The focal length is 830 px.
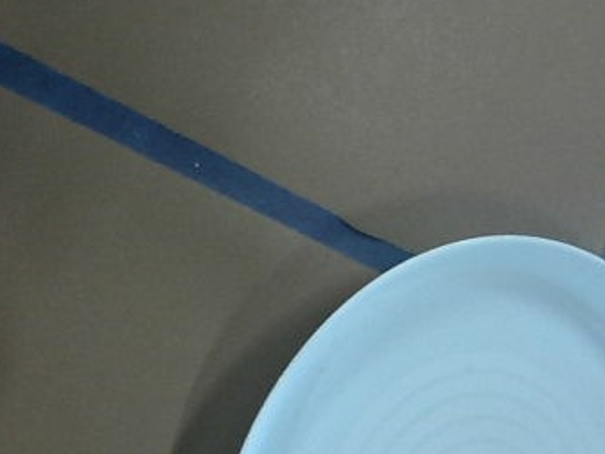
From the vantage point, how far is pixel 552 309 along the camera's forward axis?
0.863 feet

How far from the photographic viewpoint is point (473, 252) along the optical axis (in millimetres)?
243

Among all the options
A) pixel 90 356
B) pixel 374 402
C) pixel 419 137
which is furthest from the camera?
pixel 419 137

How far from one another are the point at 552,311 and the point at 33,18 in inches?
6.92

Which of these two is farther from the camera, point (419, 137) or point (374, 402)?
point (419, 137)

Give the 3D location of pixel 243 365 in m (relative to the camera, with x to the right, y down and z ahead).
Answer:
(-0.016, 0.038, 0.235)

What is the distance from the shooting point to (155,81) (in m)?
0.229

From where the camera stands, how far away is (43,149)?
0.216m

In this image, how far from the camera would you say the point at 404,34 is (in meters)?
0.262

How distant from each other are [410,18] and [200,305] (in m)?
0.113

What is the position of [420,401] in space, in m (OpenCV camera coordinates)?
(0.035, 0.052, 0.248)

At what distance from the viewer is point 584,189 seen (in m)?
0.291

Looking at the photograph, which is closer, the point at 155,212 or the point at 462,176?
the point at 155,212

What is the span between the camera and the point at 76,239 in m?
0.218

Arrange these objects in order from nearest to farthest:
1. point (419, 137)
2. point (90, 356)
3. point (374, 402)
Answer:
point (90, 356) < point (374, 402) < point (419, 137)

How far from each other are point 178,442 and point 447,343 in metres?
0.083

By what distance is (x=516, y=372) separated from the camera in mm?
263

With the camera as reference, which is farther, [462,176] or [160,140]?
[462,176]

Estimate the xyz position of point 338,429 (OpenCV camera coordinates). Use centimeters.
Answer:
(1.0, 5.7, 23.7)

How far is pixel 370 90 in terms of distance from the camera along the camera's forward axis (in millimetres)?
256

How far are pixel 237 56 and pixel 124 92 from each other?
0.114ft

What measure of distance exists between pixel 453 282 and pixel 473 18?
0.300 feet

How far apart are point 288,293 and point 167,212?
0.137ft
